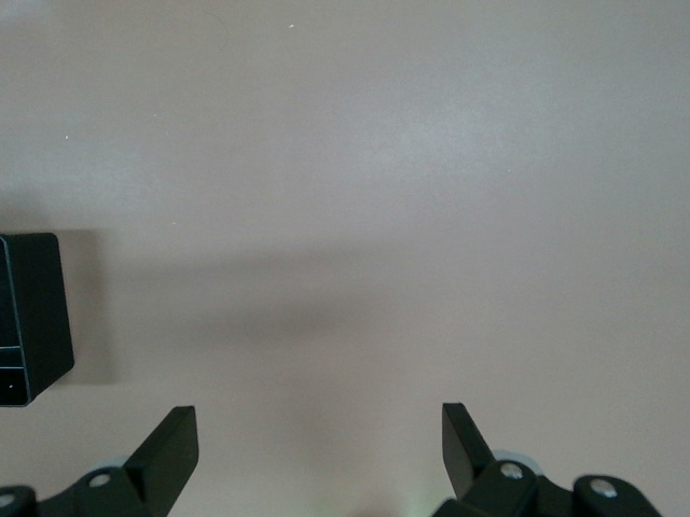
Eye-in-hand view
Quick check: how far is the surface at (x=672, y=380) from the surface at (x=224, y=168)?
72.4 cm.

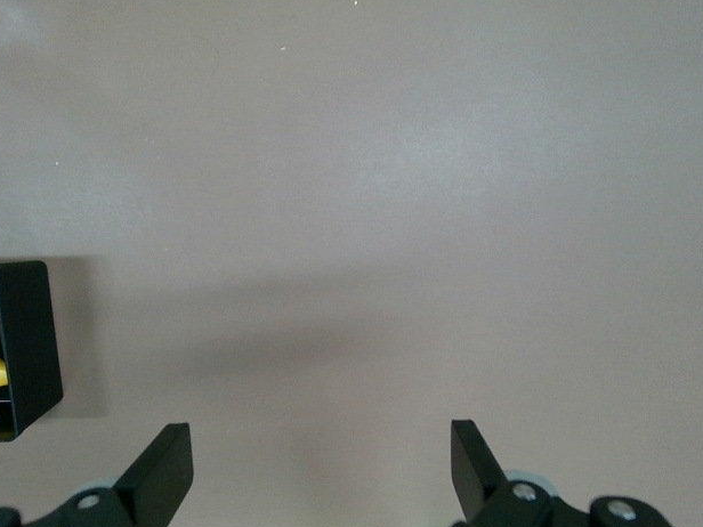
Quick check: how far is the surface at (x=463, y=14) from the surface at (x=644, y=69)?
24.3 cm.

